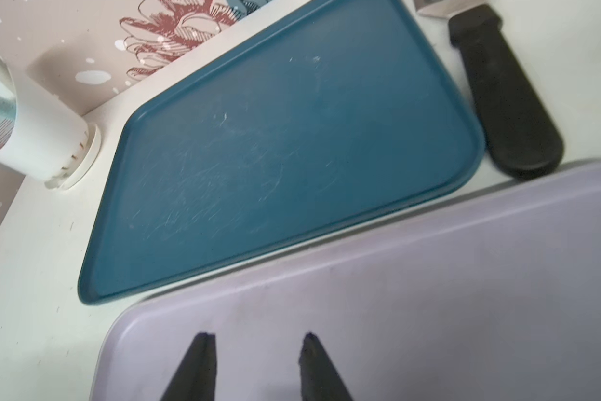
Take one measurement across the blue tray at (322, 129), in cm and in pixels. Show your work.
Actual size ≈ 38.8 cm
Opposite edges: (79, 277), (439, 61)
Size in the image = √((439 − 79)² + (277 − 61)²) = 420 px
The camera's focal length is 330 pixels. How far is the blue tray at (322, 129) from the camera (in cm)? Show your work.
Distance = focal length × actual size ÷ size in the image = 330 × 38.8 ÷ 420 = 30.5 cm
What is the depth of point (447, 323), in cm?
16.9
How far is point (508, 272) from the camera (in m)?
0.166
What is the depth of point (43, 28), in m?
0.515
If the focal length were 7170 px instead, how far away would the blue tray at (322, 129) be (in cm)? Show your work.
Distance = focal length × actual size ÷ size in the image = 7170 × 38.8 ÷ 420 = 662.4 cm
